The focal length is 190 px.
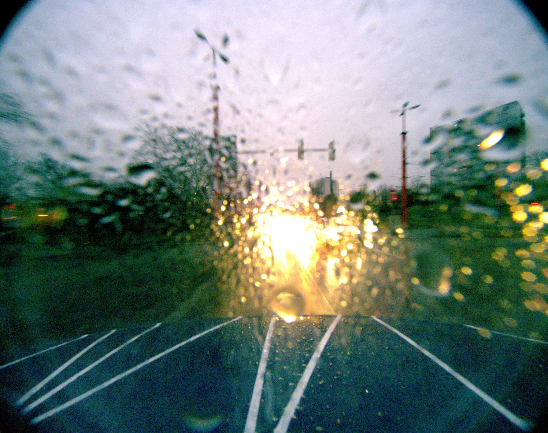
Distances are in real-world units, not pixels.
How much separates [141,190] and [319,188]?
110 ft

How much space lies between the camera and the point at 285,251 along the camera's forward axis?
9.60 meters

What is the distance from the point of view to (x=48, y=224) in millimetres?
17330

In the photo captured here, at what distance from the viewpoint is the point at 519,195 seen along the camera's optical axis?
162 feet

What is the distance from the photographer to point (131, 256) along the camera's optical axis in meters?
9.44

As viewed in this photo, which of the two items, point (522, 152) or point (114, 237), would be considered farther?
point (522, 152)

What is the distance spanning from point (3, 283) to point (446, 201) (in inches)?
2988

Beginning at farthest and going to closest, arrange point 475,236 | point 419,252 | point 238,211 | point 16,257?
point 238,211, point 475,236, point 16,257, point 419,252

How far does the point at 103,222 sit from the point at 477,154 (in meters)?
116

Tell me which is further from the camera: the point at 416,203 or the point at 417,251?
the point at 416,203

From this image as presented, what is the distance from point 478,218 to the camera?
144 feet

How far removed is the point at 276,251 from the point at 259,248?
1418 millimetres

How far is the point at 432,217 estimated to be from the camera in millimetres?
49707

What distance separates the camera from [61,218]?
16392 mm

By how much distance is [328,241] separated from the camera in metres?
10.3

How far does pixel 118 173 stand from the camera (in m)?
19.1

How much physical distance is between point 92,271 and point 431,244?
15.1m

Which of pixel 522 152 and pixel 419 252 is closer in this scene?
pixel 419 252

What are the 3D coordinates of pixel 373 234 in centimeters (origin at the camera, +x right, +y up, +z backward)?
(833, -130, -1623)

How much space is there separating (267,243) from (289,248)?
8.69ft

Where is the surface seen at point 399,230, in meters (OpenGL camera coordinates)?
(12.17, -1.18, -18.78)

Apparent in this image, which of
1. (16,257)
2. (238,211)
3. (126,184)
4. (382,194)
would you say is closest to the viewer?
(16,257)

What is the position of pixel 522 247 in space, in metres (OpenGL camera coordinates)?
(10.99, -1.26, -8.56)
